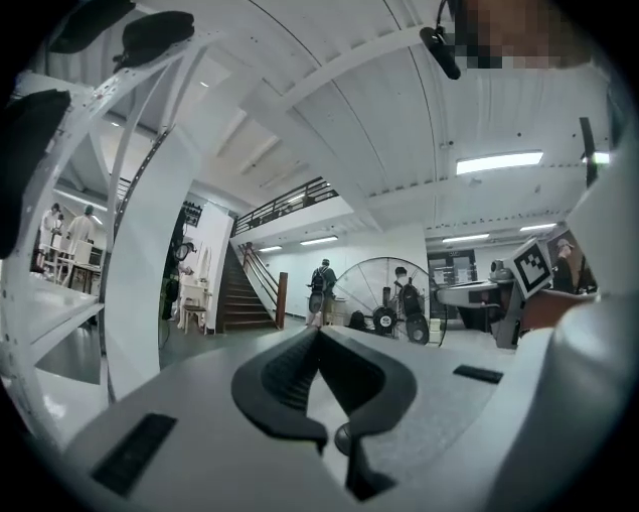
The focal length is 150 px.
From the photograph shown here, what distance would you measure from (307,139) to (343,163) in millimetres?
694

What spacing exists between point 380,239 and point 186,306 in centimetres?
435.8

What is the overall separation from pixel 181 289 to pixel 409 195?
4.234 m

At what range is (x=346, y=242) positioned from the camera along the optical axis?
13.850 ft

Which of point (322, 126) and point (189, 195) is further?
point (189, 195)

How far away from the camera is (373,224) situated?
322.0 centimetres

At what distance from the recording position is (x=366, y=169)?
195.9 centimetres

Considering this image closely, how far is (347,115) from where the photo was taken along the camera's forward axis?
1.188m

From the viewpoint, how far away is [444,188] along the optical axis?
1855mm

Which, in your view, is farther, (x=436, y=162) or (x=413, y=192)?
(x=413, y=192)

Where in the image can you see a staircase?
(238,299)

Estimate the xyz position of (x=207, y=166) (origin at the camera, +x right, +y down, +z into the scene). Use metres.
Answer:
(-4.238, -3.372, 4.383)

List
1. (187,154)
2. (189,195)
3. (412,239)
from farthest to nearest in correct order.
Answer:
1. (189,195)
2. (412,239)
3. (187,154)

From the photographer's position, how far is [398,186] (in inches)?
87.73

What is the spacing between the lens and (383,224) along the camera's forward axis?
3552 mm

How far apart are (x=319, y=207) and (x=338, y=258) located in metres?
1.595

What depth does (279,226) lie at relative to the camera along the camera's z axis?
414.6cm

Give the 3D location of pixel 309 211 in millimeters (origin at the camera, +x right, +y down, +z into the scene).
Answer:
(-240, -1076, 3508)
